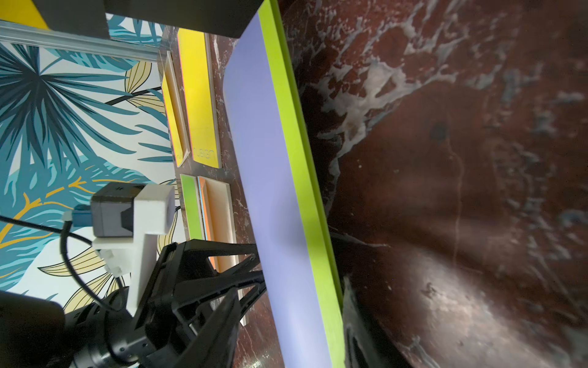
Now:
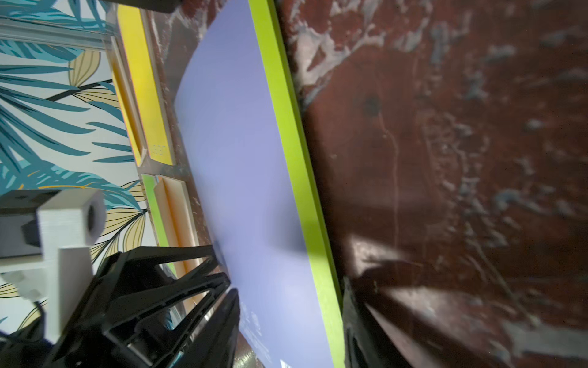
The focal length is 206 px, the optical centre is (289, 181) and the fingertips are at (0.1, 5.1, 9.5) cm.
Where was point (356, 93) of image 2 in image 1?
[424, 119]
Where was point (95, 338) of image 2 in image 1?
[164, 315]
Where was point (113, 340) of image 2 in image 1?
[179, 318]
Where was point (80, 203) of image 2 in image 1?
[163, 197]
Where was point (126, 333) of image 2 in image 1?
[188, 314]
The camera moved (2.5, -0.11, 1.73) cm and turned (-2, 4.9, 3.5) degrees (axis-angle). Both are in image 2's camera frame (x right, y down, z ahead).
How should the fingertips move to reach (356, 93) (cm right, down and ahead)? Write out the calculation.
In image 1: (424, 119)
Lens distortion: small
Corrected for the turn = (424, 119) rotated by (2, -4.9, -3.5) degrees = (397, 107)
Disparity in x = 397 - 356 = 41 px
Pixels from centre = 397 - 289 = 108 px
Depth = (focal length * move right - pixels from centre * move ahead) / disparity = (206 * 2.5 - 108 * 1.73) / 41 = (515 - 186.84) / 41 = 328.16 / 41 = 8.0 cm
Right of the camera ~ 2.6 cm
Down from the camera ~ -3.2 cm
From the fingertips = (right, down, depth) - fingertips = (2.6, -3.2, 8.0) - (0.1, 5.1, 9.5) = (2.5, -8.3, -1.5) cm
Between the fingers? no
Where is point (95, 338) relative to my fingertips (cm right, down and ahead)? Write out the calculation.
In image 1: (164, 315)
Lens distortion: small
Corrected for the turn = (164, 315) rotated by (2, -4.9, -3.5) degrees = (151, 320)
Disparity in x = 151 - 95 = 56 px
Pixels from centre = 151 - 289 = -138 px
Depth = (focal length * move right - pixels from centre * move ahead) / disparity = (206 * 2.5 - (-138) * 1.73) / 56 = (515 - (-238.74)) / 56 = 753.74 / 56 = 13.5 cm
Right of the camera ~ -12.7 cm
Down from the camera ~ 9.7 cm
From the fingertips = (right, down, depth) - fingertips = (-12.7, 9.7, 13.5) - (0.1, 5.1, 9.5) = (-12.8, 4.6, 4.0) cm
Between the fingers? no
